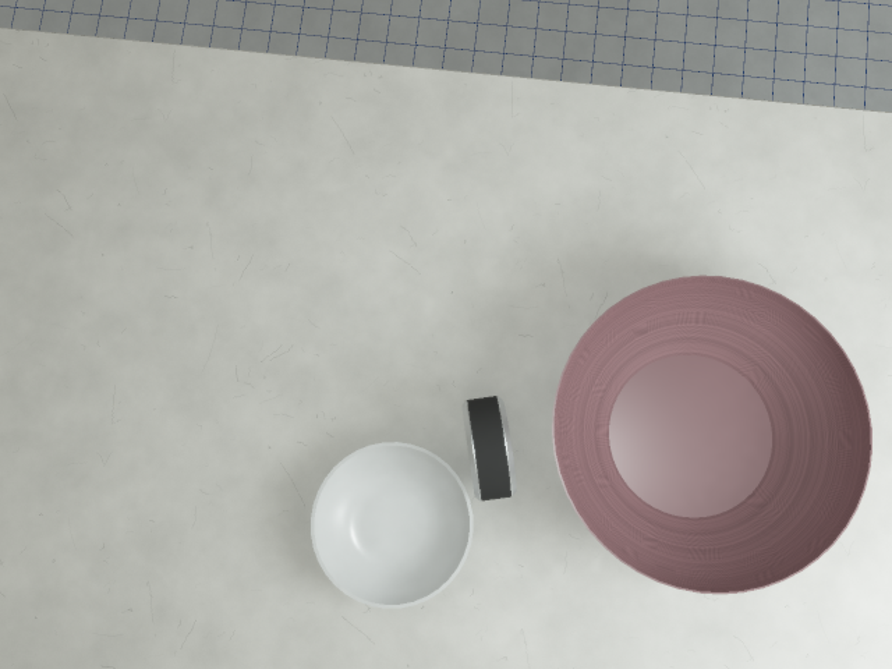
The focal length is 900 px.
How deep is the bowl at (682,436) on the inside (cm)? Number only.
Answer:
7.0
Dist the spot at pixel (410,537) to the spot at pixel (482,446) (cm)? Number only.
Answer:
12.7
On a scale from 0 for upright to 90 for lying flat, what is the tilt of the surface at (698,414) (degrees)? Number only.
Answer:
90
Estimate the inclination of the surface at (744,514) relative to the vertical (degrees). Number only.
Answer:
51
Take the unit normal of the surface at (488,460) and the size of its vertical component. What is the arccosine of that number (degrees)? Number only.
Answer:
15
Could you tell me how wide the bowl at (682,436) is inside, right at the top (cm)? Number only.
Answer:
25.1
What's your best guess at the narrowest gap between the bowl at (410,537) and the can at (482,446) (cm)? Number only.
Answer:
0.5
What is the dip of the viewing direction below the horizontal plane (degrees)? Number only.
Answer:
80
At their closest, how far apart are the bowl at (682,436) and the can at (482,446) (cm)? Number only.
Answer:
3.3
